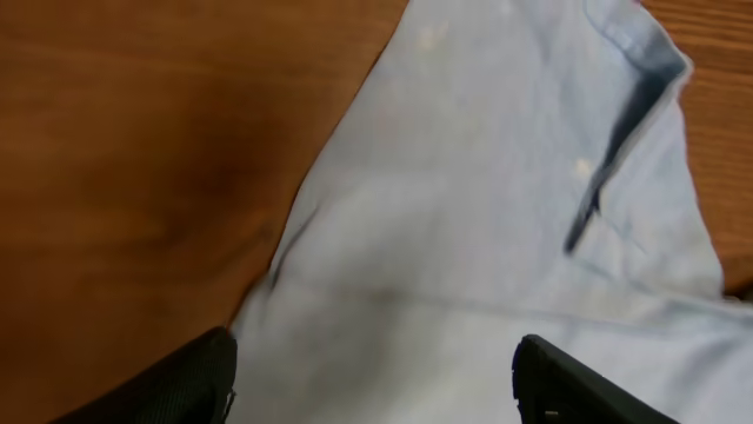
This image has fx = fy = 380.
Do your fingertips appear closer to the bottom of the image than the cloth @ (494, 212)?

yes

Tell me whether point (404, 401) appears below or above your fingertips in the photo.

below

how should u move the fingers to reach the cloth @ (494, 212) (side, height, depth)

50 mm right, 1 mm up, 76 mm forward

